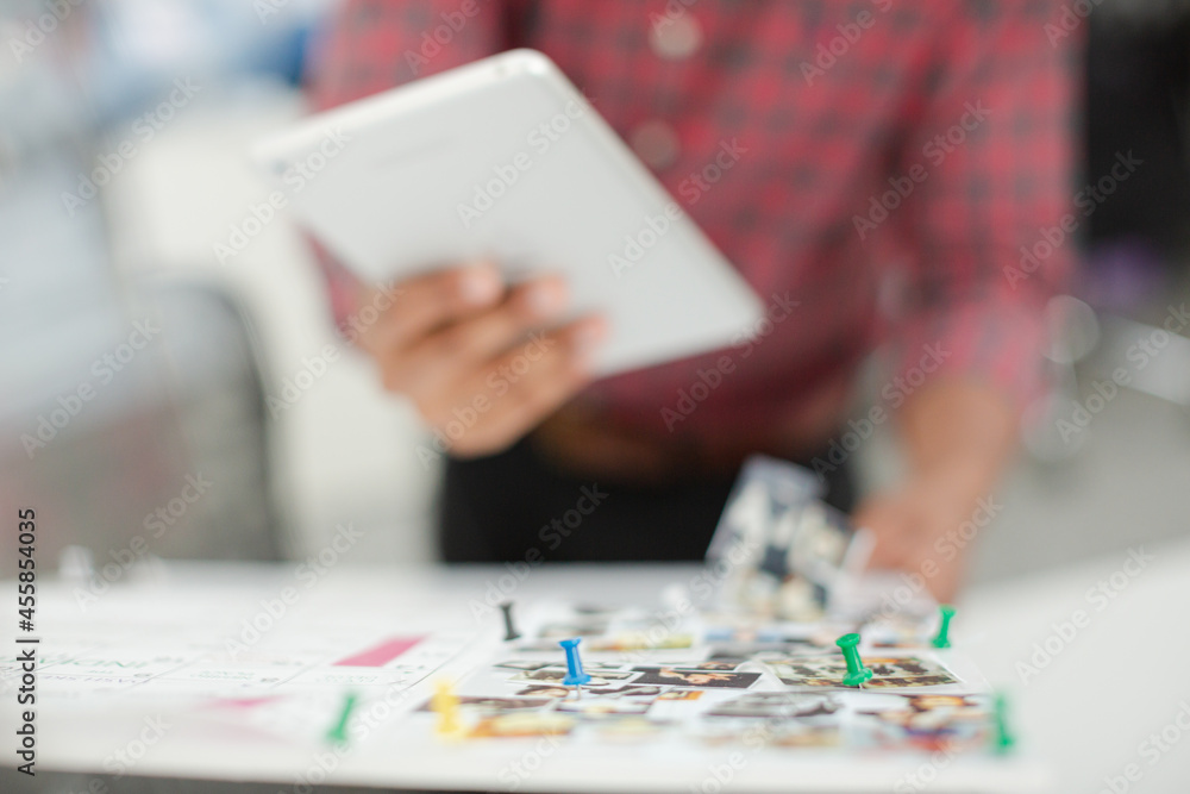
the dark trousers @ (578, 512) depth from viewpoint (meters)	0.743
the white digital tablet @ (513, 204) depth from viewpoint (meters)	0.538
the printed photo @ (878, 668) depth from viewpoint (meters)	0.418
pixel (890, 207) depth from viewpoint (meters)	0.746
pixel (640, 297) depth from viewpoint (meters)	0.601
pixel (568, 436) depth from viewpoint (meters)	0.757
